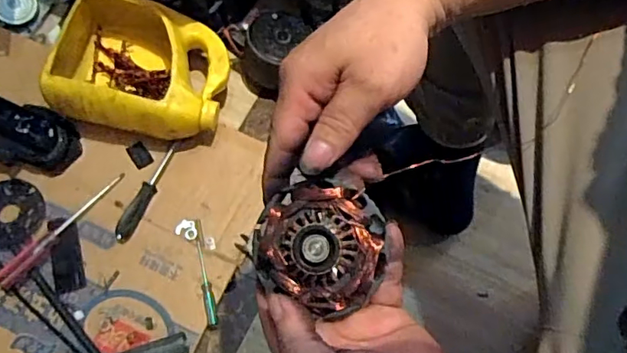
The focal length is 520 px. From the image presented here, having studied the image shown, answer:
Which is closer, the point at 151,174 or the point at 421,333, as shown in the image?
the point at 421,333

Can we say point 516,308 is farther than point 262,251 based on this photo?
Yes

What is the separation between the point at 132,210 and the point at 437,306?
0.42m

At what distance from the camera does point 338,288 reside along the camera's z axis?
29.4 centimetres

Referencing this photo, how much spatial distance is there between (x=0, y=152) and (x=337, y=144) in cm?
59.9

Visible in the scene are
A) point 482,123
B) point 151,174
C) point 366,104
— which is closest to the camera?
point 366,104

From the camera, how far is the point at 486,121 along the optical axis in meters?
0.55

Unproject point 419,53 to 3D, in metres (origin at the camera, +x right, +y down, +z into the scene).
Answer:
(0.057, -0.066, 0.282)

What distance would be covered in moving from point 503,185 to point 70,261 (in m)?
0.59

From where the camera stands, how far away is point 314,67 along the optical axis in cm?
27.9

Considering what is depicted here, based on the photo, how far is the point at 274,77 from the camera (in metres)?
0.79

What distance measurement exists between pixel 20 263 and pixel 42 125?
0.591 ft

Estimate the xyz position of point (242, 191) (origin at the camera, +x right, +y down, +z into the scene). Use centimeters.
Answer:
(-9.9, 2.0, 72.9)

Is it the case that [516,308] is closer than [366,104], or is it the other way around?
[366,104]

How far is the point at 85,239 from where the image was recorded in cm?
69.8

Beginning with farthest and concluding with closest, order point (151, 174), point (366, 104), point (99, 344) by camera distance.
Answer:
point (151, 174) > point (99, 344) > point (366, 104)

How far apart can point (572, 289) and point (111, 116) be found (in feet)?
1.90

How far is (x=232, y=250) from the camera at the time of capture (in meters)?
0.70

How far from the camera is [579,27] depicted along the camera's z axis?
357 millimetres

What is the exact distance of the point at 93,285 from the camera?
2.250 ft

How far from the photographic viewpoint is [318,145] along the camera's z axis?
290 millimetres

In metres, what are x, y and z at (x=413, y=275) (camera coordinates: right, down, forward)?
(0.133, 0.132, 0.702)

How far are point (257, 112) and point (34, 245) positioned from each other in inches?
13.88
